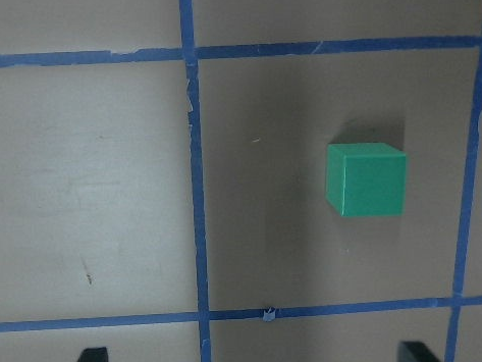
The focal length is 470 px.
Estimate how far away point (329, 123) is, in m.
0.40
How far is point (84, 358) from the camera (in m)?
0.14
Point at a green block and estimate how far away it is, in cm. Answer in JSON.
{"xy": [366, 178], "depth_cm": 37.1}
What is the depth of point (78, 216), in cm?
41.7
